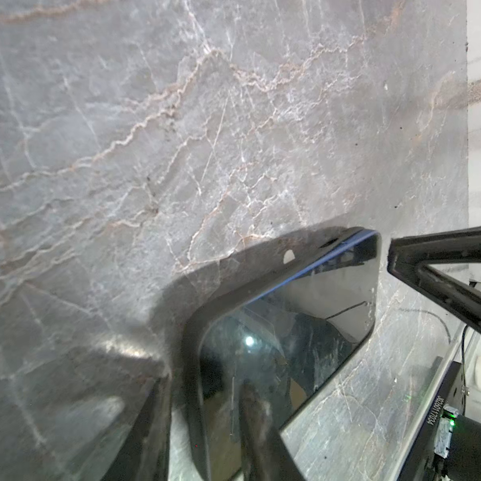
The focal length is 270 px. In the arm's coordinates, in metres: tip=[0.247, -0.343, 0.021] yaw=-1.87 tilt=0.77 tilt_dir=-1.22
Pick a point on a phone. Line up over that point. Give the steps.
Phone: pixel (277, 333)
Going straight down, the gripper lands at: (203, 392)
Gap right in the picture ~ 0.039 m
Gap up in the picture ~ 0.011 m
Picture right, in the arm's axes = (cos(yaw), sin(yaw)) = (cos(-1.87), sin(-1.87)) = (-0.295, -0.956)
Picture up, in the arm's axes = (-sin(yaw), cos(yaw)) = (0.956, -0.295)
Move = gap right * picture right + gap up * picture up = 0.039 * (-0.295, -0.956) + 0.011 * (0.956, -0.295) = (-0.001, -0.041) m
Goal = tip + move = (0.247, -0.343) + (-0.001, -0.041) = (0.246, -0.384) m
Length of the move = sqrt((-0.001)**2 + (-0.041)**2) = 0.041 m
Already lined up (within 0.02 m)? 0.041 >= 0.02, so no
